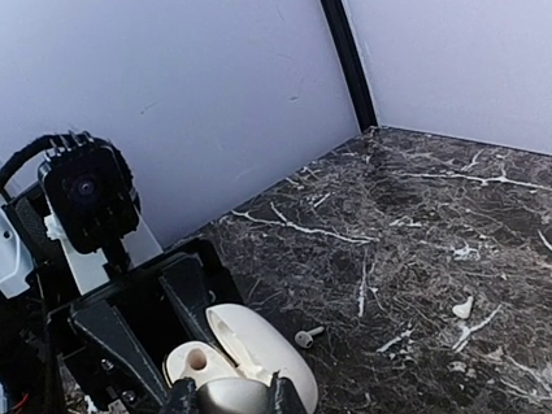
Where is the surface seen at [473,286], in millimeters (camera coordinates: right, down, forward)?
(205, 84, 429)

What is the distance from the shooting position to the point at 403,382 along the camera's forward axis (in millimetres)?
362

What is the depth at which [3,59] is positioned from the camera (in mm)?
553

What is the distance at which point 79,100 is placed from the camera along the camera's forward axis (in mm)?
634

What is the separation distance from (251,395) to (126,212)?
0.14 metres

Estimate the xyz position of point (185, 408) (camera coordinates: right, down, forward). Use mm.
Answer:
(-17, 40, 81)

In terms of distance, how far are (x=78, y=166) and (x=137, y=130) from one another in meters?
0.55

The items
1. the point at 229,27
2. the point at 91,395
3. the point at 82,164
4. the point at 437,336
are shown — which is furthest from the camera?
the point at 229,27

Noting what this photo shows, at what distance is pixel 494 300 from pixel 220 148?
1.758ft

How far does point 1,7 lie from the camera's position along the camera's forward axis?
0.53m

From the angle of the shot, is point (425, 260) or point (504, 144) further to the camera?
point (504, 144)

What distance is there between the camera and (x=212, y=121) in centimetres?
76.5

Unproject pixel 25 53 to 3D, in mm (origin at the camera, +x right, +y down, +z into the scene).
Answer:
(-377, -229, 569)

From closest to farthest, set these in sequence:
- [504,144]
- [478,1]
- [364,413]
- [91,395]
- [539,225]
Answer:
[91,395] → [364,413] → [539,225] → [478,1] → [504,144]

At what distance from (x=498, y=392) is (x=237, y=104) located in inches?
24.77

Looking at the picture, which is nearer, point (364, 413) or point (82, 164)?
point (82, 164)

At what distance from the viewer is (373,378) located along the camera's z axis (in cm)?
37.7

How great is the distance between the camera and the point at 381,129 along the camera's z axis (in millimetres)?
860

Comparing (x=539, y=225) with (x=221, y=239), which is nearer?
(x=539, y=225)

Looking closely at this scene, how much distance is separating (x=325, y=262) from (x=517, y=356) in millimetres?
270

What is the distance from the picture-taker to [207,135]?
0.77m

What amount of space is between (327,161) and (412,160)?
0.538 ft

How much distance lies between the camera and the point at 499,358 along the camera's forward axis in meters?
0.34
